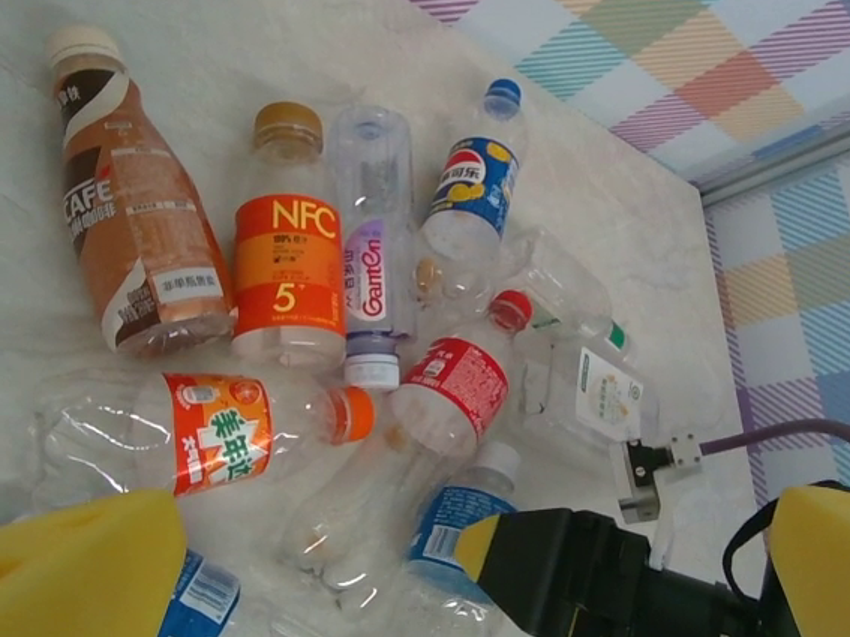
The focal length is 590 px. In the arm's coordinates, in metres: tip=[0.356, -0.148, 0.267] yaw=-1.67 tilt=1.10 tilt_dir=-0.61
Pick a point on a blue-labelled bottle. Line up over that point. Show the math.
Blue-labelled bottle: pixel (465, 224)
Where the gripper would land: (81, 553)
Offset right in the image ≈ 0.170 m
Offset up in the image ≈ 0.212 m
Image right, in the arm's axes = (cos(yaw), sin(yaw)) = (cos(-1.67), sin(-1.67)) = (-0.099, -0.995)
Image up, in the arm's axes = (-sin(yaw), cos(yaw)) = (0.995, -0.099)
Move = offset right * image right + offset up * image up = 0.170 * (-0.099, -0.995) + 0.212 * (0.995, -0.099) = (0.194, -0.190) m
New position = tip + move = (0.356, -0.148) + (0.194, -0.190) = (0.550, -0.338) m
Length of the move = sqrt(0.194^2 + (-0.190)^2) = 0.272 m
Lined up to begin with (within 0.02 m)? 0.272 >= 0.02, so no
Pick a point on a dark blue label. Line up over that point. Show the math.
Dark blue label: pixel (477, 179)
Where the gripper would land: (81, 553)
Offset right in the image ≈ 0.176 m
Offset up in the image ≈ 0.250 m
Image right, in the arm's axes = (cos(yaw), sin(yaw)) = (cos(-1.67), sin(-1.67)) = (-0.099, -0.995)
Image up, in the arm's axes = (-sin(yaw), cos(yaw)) = (0.995, -0.099)
Move = offset right * image right + offset up * image up = 0.176 * (-0.099, -0.995) + 0.250 * (0.995, -0.099) = (0.231, -0.200) m
New position = tip + move = (0.356, -0.148) + (0.231, -0.200) = (0.587, -0.348) m
Length of the move = sqrt(0.231^2 + (-0.200)^2) = 0.306 m
Lined up to begin with (within 0.02 m)? 0.306 >= 0.02, so no
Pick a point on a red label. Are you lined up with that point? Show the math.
Red label: pixel (454, 369)
Where the gripper would land: (81, 553)
Offset right in the image ≈ 0.164 m
Offset up in the image ≈ 0.106 m
Image right, in the arm's axes = (cos(yaw), sin(yaw)) = (cos(-1.67), sin(-1.67)) = (-0.099, -0.995)
Image up, in the arm's axes = (-sin(yaw), cos(yaw)) = (0.995, -0.099)
Move = offset right * image right + offset up * image up = 0.164 * (-0.099, -0.995) + 0.106 * (0.995, -0.099) = (0.089, -0.174) m
New position = tip + move = (0.356, -0.148) + (0.089, -0.174) = (0.445, -0.322) m
Length of the move = sqrt(0.089^2 + (-0.174)^2) = 0.195 m
Lined up (within 0.02 m)? 0.195 >= 0.02, so no
